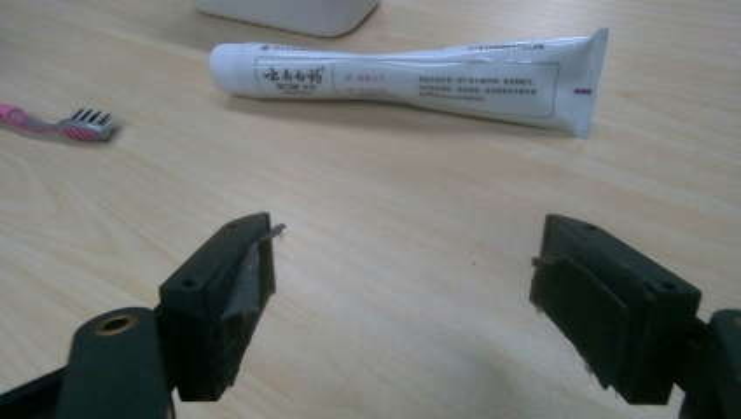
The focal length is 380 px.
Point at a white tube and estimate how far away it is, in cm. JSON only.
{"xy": [521, 82], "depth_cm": 17.1}
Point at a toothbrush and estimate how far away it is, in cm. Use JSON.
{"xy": [88, 126], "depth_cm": 21.0}
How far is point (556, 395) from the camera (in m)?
0.122
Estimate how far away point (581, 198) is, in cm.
16.3
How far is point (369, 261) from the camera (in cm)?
15.6
